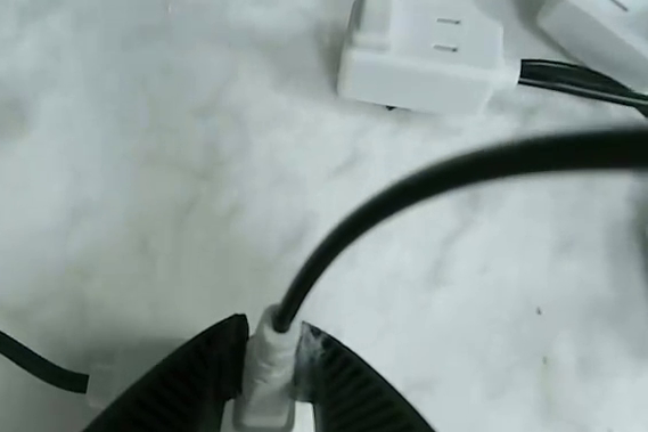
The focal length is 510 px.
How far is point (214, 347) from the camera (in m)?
0.12
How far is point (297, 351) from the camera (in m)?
0.12
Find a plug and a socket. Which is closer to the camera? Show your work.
Plug: at (263, 382), depth ≈ 12.3 cm
Socket: at (420, 63), depth ≈ 18.4 cm
Compare the depths: 12.3 < 18.4
Answer: plug
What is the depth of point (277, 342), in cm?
11.5
